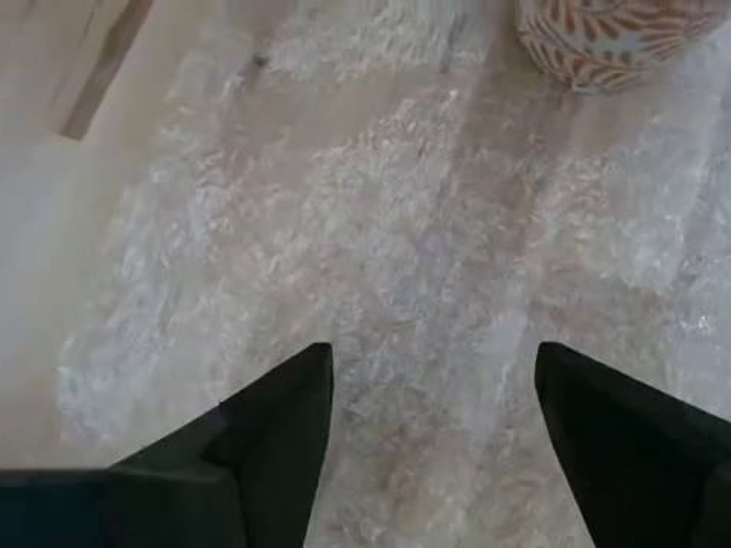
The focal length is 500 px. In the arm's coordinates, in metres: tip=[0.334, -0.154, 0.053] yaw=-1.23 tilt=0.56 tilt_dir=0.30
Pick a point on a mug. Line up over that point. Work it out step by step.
Mug: at (599, 43)
Spot straight below the gripper: (422, 370)
Offset right in the image ≈ 0.054 m
Offset up in the image ≈ 0.100 m
Image right, in the arm's axes = (cos(yaw), sin(yaw)) = (cos(-1.23), sin(-1.23)) = (0.334, -0.942)
Image up, in the arm's axes = (-sin(yaw), cos(yaw)) = (0.942, 0.334)
Move = offset right * image right + offset up * image up = 0.054 * (0.334, -0.942) + 0.100 * (0.942, 0.334) = (0.112, -0.017) m
Target = tip + move = (0.334, -0.154) + (0.112, -0.017) = (0.446, -0.171) m
Length of the move = sqrt(0.112^2 + (-0.017)^2) = 0.113 m
Lined up already (within 0.02 m)? 0.113 >= 0.02, so no
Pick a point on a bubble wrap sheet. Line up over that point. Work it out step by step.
Bubble wrap sheet: at (413, 207)
Spot straight below the gripper: (422, 370)
Offset right in the image ≈ -0.002 m
Offset up in the image ≈ 0.057 m
Image right, in the arm's axes = (cos(yaw), sin(yaw)) = (cos(-1.23), sin(-1.23)) = (0.334, -0.942)
Image up, in the arm's axes = (-sin(yaw), cos(yaw)) = (0.942, 0.334)
Move = offset right * image right + offset up * image up = -0.002 * (0.334, -0.942) + 0.057 * (0.942, 0.334) = (0.053, 0.021) m
Target = tip + move = (0.334, -0.154) + (0.053, 0.021) = (0.387, -0.133) m
Length of the move = sqrt(0.053^2 + 0.021^2) = 0.057 m
Lined up already (within 0.02 m)? 0.057 >= 0.02, so no
